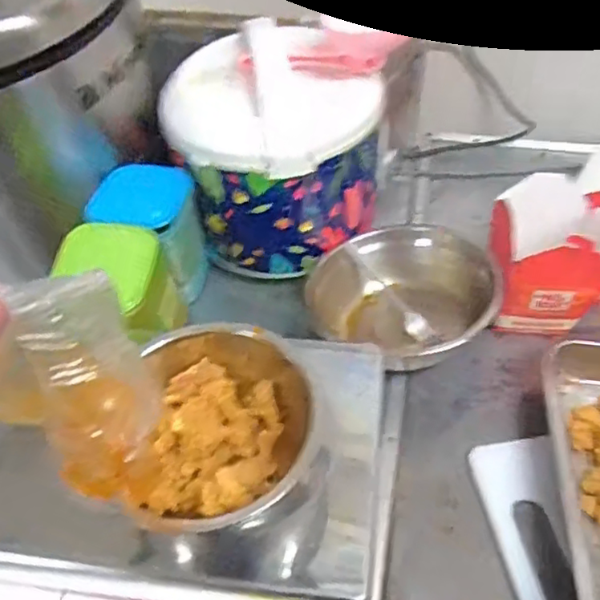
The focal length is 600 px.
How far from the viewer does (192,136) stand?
2.086 feet

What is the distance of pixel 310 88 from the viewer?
626 millimetres

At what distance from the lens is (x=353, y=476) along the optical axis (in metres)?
0.527

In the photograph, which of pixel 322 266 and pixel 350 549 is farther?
pixel 322 266

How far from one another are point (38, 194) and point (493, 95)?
0.750m

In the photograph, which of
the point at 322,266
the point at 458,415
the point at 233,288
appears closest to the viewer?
the point at 458,415

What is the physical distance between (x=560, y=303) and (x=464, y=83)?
20.97 inches

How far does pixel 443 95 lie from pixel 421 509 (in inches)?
28.92

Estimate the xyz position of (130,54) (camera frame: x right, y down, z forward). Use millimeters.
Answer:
(-183, -265, 651)

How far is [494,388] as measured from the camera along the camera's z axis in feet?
2.212

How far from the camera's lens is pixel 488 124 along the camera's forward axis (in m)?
1.059

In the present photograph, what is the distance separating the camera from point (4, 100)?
25.20 inches

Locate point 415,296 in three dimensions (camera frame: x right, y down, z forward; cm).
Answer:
(13.4, -0.4, 70.1)

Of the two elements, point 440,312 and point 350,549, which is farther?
point 440,312

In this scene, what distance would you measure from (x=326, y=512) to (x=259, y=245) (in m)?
0.321

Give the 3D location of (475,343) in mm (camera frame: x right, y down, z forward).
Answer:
(205, 51, 706)

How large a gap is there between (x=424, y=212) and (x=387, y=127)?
0.131 meters

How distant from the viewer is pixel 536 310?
65.6 cm

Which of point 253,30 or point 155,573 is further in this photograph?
point 253,30

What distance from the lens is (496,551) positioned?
0.542m

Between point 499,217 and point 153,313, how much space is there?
0.373 metres

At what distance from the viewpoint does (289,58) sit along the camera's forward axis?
63.1cm

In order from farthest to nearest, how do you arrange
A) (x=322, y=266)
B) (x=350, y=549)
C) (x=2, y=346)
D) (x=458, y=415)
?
1. (x=322, y=266)
2. (x=458, y=415)
3. (x=350, y=549)
4. (x=2, y=346)
